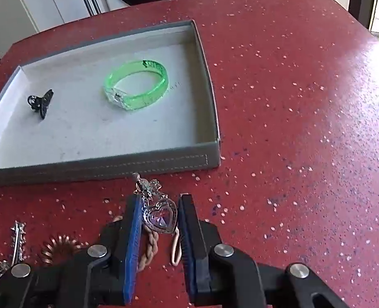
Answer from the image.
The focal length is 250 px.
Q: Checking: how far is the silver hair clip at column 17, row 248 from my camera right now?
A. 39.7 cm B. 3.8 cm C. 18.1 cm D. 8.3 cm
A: C
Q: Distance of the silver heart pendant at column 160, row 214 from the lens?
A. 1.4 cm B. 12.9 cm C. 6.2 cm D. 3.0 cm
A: B
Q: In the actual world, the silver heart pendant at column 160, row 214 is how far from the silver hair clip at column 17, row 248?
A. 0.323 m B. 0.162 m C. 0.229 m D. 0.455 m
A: B
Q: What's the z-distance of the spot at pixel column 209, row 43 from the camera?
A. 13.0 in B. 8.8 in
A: A
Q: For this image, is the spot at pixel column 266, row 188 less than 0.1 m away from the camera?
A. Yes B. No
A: B
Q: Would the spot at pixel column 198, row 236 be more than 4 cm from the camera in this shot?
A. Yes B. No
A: A
